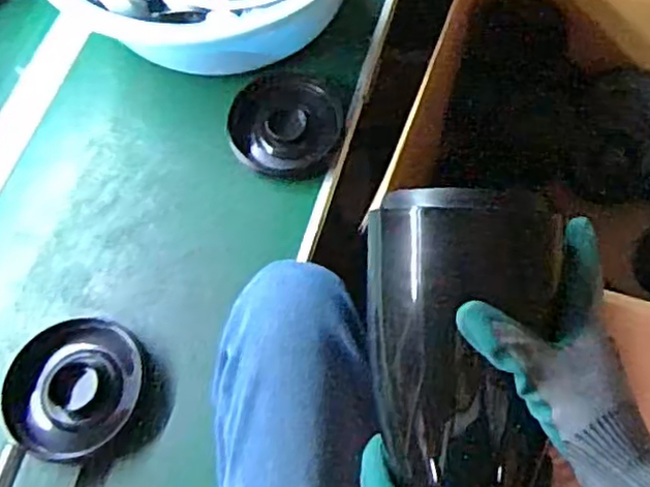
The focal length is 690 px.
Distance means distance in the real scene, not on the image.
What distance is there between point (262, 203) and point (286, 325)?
22.5 cm

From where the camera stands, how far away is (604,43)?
3.079 ft

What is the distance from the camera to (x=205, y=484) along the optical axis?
62.5 cm

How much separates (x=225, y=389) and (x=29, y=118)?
1.380 feet

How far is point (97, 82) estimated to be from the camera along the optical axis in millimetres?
780

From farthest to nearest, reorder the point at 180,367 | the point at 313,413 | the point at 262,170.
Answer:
the point at 262,170 > the point at 180,367 > the point at 313,413

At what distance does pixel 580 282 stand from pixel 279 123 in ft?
1.343

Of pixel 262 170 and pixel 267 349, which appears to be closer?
pixel 267 349

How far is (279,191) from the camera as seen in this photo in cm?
72.9

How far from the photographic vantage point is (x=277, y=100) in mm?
736

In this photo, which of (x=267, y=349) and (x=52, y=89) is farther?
(x=52, y=89)

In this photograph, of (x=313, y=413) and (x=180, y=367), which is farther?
(x=180, y=367)

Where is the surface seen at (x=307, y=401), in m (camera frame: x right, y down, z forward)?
(-0.011, 0.113, 0.514)

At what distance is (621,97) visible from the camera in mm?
969

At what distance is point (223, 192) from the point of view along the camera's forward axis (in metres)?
0.729

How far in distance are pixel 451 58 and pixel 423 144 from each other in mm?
132

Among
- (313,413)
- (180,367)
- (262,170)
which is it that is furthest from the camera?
(262,170)

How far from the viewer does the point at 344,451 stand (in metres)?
0.518

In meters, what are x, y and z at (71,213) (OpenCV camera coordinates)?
(-0.254, -0.033, 0.728)

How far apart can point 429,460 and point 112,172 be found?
0.476 m

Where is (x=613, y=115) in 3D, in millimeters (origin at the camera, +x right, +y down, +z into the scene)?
(436, -194, 982)

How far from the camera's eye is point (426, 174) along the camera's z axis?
1.016 m

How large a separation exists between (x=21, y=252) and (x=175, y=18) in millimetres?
294
